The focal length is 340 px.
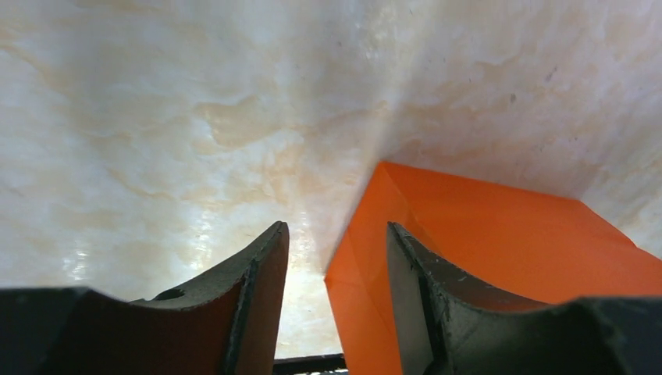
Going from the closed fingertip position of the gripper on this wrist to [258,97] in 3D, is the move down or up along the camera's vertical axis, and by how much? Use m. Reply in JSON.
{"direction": "up", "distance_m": 0.065}

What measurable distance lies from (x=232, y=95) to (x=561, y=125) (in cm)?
22.0

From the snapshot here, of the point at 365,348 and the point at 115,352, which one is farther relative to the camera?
the point at 365,348

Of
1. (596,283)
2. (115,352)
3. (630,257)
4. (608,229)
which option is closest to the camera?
(115,352)

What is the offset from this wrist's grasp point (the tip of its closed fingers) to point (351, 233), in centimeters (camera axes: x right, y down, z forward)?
(1.0, 1.2, 8.5)

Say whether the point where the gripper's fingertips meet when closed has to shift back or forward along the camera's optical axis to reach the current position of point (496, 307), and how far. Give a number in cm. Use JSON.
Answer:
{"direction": "back", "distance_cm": 8.8}

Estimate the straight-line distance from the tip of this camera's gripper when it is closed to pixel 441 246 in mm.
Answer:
51

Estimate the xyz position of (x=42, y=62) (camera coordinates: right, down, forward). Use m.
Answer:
(-0.122, -0.052, 0.138)

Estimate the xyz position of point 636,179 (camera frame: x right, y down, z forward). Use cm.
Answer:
(26.8, -0.7, 29.8)

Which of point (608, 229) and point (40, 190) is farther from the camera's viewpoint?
point (608, 229)

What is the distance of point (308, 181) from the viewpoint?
8.24 inches

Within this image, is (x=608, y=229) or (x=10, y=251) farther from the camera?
(x=608, y=229)

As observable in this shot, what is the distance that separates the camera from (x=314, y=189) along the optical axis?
21.4 cm

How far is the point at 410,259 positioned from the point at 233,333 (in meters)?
0.053

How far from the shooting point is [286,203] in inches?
8.49

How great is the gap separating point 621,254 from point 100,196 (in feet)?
1.072

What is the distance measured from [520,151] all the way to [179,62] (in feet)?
0.729

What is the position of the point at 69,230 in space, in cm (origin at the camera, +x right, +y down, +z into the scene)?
(-15.1, 2.4, 18.8)

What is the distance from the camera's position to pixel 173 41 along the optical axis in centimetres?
14.5

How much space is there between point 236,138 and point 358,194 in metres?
0.088

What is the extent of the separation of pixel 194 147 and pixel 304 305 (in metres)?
0.171

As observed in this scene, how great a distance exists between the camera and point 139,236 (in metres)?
0.202

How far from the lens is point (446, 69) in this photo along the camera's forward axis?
0.611ft

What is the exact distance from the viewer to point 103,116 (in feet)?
0.512

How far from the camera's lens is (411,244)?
115 mm

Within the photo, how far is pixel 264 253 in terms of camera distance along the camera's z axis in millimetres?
104

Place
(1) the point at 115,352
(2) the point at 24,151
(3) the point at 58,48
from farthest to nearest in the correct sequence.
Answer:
(2) the point at 24,151, (3) the point at 58,48, (1) the point at 115,352
